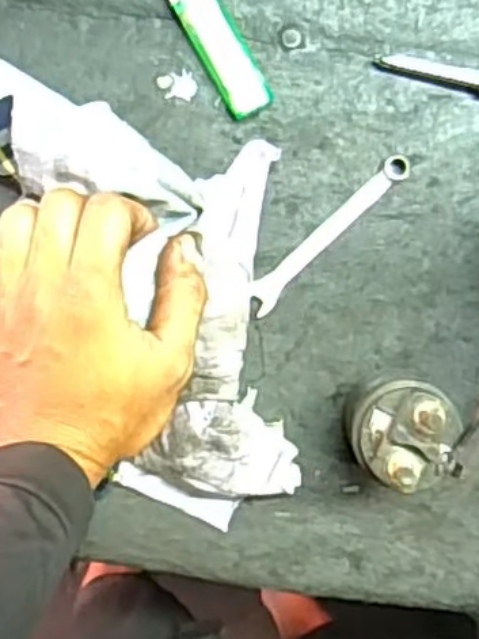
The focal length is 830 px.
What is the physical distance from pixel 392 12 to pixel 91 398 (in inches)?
9.79

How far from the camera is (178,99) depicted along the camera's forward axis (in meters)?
0.429

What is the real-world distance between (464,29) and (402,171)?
8.4 centimetres

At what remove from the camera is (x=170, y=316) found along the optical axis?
39.7cm

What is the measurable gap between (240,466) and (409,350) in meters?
0.106

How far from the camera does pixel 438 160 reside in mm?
429

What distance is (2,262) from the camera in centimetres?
40.0

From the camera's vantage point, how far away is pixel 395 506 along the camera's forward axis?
0.441 metres

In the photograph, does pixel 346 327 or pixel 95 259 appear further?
pixel 346 327

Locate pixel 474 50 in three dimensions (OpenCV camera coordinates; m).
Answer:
(0.125, -0.143, 0.426)

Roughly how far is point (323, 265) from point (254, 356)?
0.060m

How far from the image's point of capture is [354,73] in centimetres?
42.6

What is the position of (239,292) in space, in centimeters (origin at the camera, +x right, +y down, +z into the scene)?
(0.0, -1.4, 42.2)

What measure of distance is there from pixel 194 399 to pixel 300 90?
16.8cm

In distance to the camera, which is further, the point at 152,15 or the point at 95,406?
the point at 152,15

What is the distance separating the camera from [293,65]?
16.81 inches

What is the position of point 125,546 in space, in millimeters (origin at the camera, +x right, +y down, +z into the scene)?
(-58, 115, 449)

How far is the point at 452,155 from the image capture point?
42.8cm

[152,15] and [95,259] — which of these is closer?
[95,259]

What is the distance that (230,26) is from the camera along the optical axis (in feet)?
1.365

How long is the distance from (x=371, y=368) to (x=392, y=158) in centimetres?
11.1
